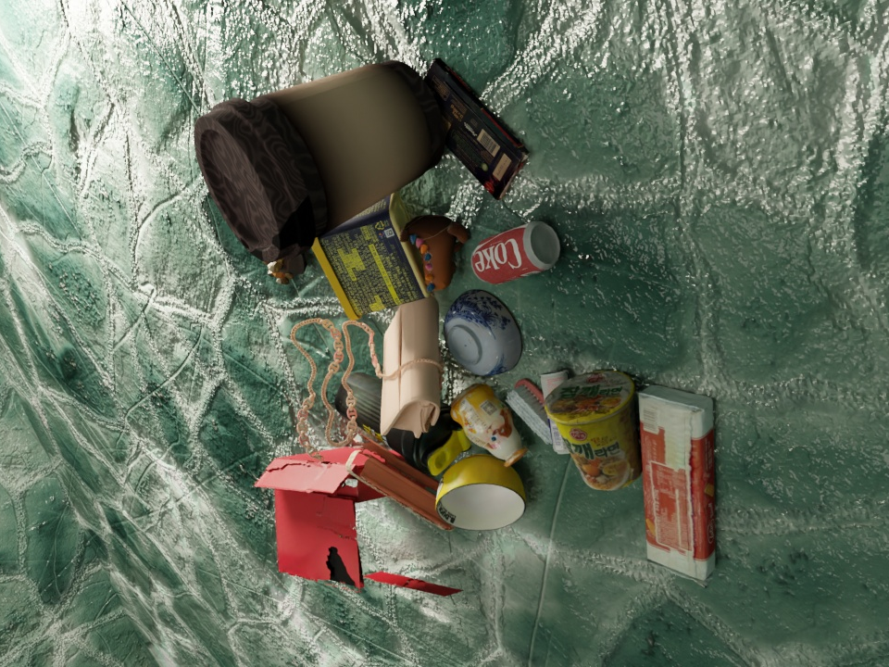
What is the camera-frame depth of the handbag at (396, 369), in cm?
103.7
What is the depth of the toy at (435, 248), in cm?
99.1
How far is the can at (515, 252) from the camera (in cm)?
93.2
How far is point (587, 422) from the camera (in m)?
0.881
